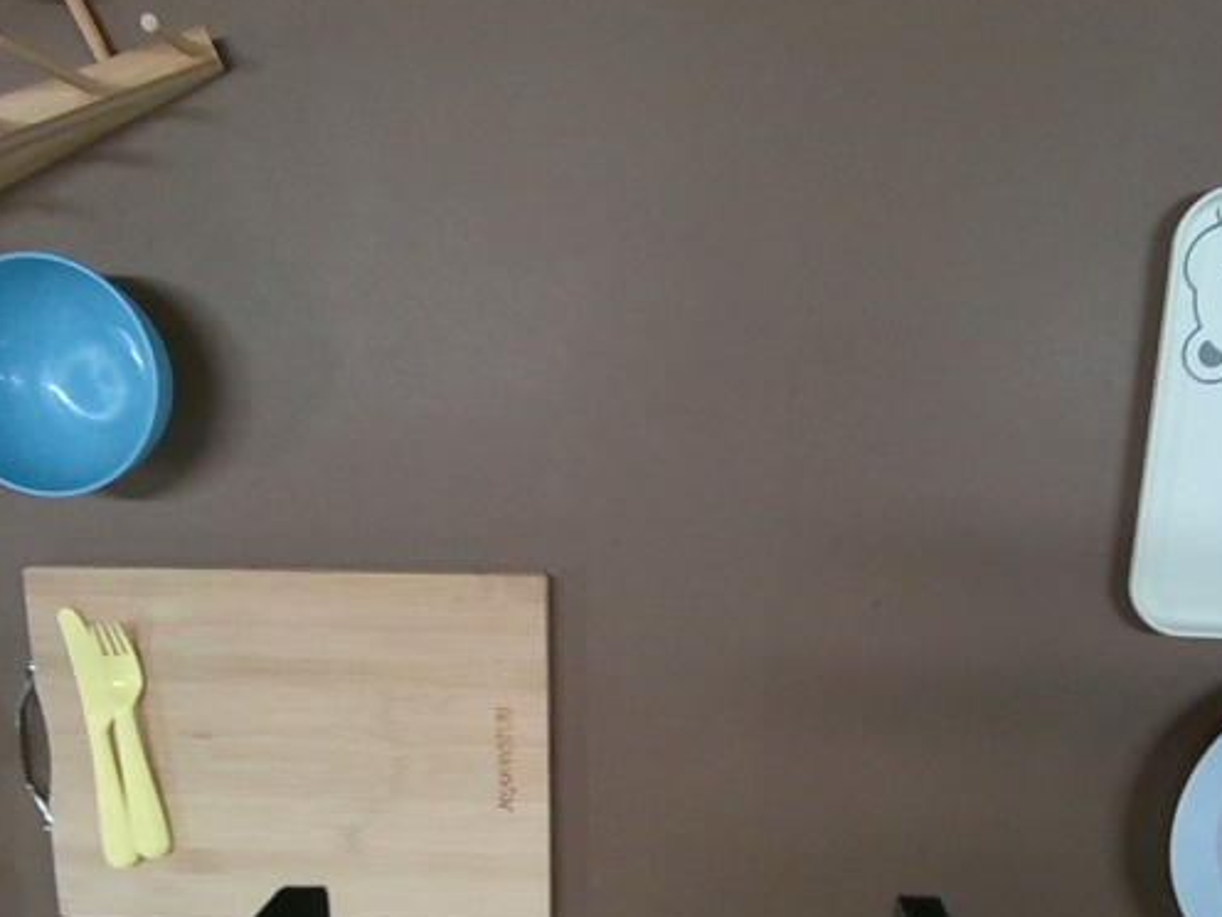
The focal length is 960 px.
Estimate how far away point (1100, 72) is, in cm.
54.5
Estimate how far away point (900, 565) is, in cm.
59.6
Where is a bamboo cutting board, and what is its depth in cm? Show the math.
Position in the image: (346, 725)
Edge pixels: (50, 746), (548, 753)
Apparent span = √((548 − 50)² + (753 − 746)²) = 498 px
Real span ≈ 32.7 cm
Depth = focal length × real span / apparent span = 960 × 32.7 / 498 = 63.0 cm
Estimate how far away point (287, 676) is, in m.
0.603
